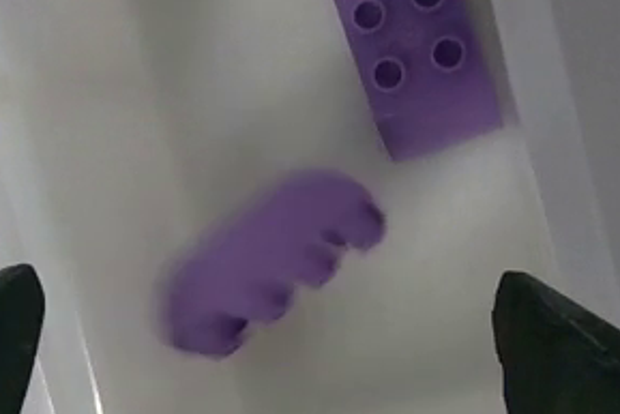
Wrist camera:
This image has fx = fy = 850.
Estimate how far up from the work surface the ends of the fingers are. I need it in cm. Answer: 10.1
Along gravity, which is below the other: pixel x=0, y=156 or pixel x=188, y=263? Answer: pixel x=188, y=263
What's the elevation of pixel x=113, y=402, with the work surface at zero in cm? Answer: 7.8
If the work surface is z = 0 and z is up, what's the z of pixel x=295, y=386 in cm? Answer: 0.0
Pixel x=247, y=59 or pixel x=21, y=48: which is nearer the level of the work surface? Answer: pixel x=247, y=59
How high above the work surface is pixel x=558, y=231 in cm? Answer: 7.7
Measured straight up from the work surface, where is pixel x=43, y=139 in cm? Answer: 7.3
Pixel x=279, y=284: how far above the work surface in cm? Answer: 1.8
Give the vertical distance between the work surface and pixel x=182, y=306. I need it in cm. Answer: 3.1
